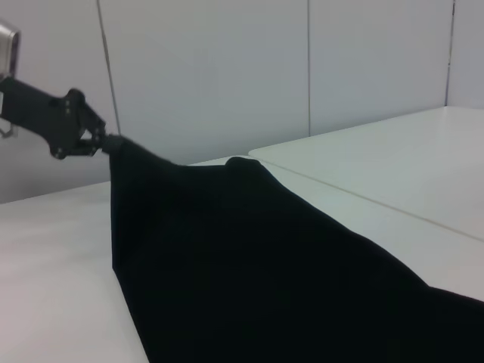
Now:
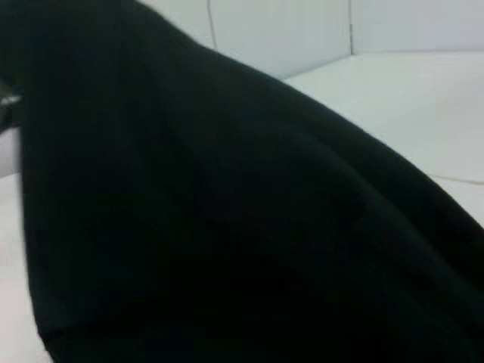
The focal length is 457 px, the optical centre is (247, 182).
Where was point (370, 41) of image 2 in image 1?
[467, 93]
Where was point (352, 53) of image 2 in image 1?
[446, 104]
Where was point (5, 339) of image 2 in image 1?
[94, 339]
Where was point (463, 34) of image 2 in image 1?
out of view
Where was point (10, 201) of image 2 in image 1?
[106, 205]
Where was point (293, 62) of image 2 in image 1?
[384, 104]
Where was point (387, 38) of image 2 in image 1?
out of view
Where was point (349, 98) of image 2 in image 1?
[439, 151]
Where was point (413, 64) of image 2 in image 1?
out of view
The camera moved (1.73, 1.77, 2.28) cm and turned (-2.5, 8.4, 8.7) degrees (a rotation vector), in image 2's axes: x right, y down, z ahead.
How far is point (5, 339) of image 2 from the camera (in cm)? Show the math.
Same point in image 1: (94, 339)
Lens distortion: small
Corrected for the turn = (94, 339) rotated by (2.5, -8.4, -8.7) degrees = (44, 353)
Parallax in x = 44 - 5 = 39 px
Pixels from centre = 44 - 247 = -203 px
Depth = (focal length × move right - pixels from centre × move ahead) / parallax = (457 × 1.73 - (-203) × 2.28) / 39 = (790.61 - (-462.84)) / 39 = 1253.45 / 39 = 32.1 cm
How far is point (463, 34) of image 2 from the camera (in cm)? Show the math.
Same point in image 1: out of view, so can't triangulate
Depth ≈ 94.7 cm
